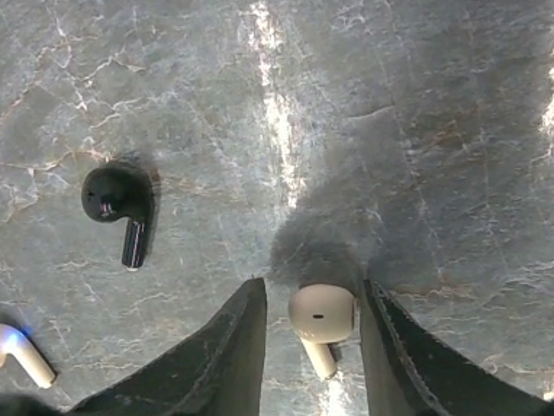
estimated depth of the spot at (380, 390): 102mm
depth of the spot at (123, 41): 143mm
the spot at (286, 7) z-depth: 127mm
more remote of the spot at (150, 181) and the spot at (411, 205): the spot at (150, 181)
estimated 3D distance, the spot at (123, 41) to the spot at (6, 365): 133mm
